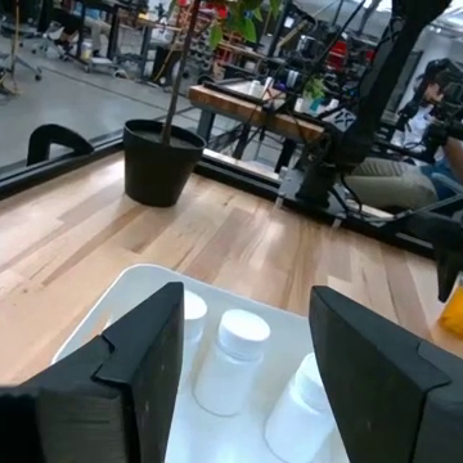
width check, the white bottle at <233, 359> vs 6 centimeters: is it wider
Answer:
No
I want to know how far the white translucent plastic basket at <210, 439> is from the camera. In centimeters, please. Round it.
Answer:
29 centimeters
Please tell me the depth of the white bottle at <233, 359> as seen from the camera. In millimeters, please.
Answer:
293 millimeters
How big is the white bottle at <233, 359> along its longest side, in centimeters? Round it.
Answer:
8 centimeters
